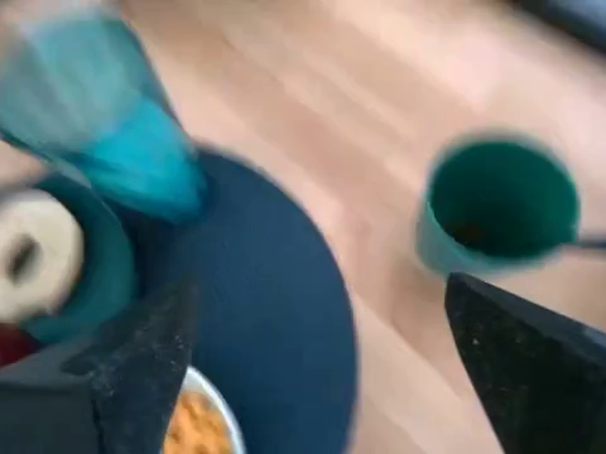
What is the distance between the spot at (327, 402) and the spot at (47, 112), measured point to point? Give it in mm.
260
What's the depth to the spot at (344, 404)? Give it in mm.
292
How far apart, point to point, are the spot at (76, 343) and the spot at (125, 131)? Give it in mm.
186
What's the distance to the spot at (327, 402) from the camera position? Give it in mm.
294
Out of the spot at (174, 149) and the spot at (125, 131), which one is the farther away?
spot at (174, 149)
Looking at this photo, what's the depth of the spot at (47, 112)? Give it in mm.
223
